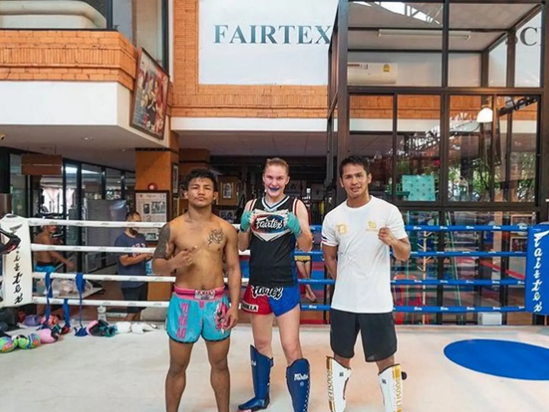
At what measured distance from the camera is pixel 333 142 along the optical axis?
19.1 feet

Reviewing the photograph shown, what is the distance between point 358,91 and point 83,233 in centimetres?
694

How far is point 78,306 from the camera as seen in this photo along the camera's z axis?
5544 millimetres

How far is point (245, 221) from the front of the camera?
8.26ft

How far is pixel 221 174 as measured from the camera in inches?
467

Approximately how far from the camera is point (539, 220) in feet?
15.2

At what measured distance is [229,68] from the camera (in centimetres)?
668

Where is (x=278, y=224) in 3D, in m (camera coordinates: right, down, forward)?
(0.02, 0.10, 2.46)

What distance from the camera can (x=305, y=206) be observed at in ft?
8.53

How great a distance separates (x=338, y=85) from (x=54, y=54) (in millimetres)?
3020

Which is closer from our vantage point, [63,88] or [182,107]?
[63,88]

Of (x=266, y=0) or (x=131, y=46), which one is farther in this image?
(x=266, y=0)

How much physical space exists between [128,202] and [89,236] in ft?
7.06

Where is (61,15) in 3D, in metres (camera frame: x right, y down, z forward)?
(-2.30, -2.05, 4.50)

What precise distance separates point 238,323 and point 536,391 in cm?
265

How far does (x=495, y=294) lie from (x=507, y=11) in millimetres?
3351

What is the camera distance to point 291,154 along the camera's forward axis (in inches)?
414

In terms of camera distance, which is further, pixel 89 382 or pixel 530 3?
pixel 530 3

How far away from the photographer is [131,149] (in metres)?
7.12

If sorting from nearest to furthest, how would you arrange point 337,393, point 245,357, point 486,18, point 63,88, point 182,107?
point 337,393
point 245,357
point 63,88
point 486,18
point 182,107

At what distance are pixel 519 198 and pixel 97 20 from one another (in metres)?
4.96

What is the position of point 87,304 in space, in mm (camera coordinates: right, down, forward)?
(-1795, 944, 4008)

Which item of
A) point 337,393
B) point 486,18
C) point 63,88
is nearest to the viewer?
point 337,393
